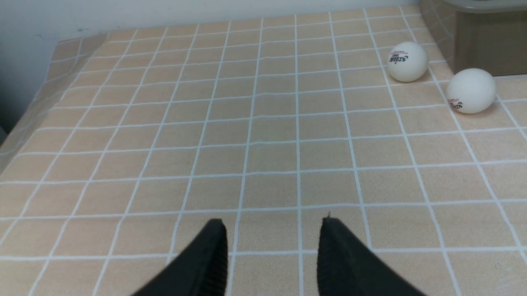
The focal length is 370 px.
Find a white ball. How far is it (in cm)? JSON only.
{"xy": [471, 89], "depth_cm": 32.3}
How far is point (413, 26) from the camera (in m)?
0.477
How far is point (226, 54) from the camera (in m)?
0.481
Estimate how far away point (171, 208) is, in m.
0.304
